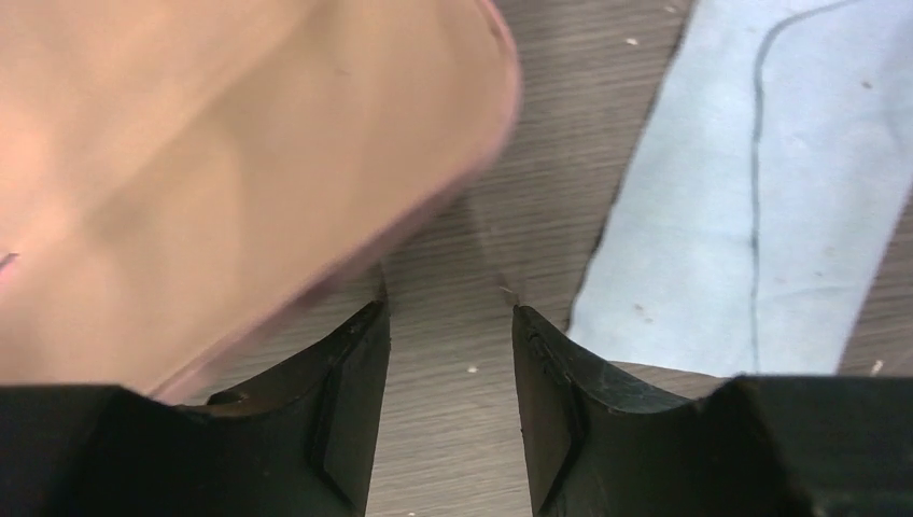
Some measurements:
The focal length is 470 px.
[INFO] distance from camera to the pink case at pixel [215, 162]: 12.4 cm.
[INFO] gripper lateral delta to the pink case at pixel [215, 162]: 6.2 cm to the left.
